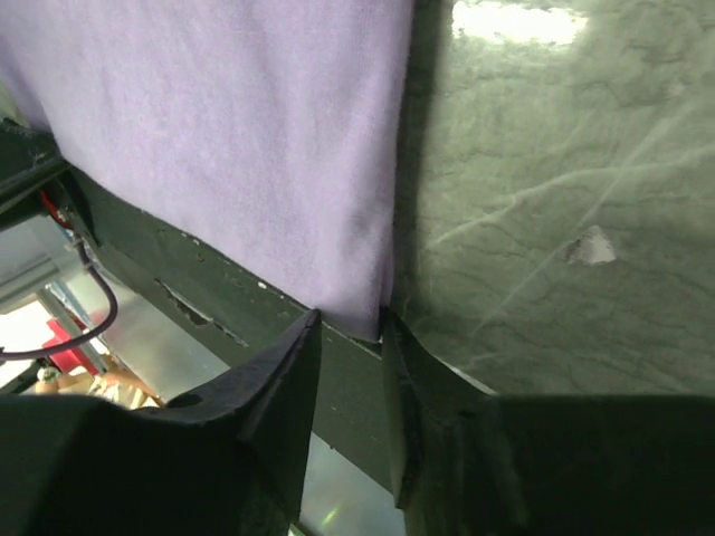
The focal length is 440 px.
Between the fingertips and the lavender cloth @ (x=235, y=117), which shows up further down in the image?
The fingertips
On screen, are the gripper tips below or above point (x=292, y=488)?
Above
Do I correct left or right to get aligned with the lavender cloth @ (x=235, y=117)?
Left
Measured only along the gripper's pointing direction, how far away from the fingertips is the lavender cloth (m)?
0.037 meters
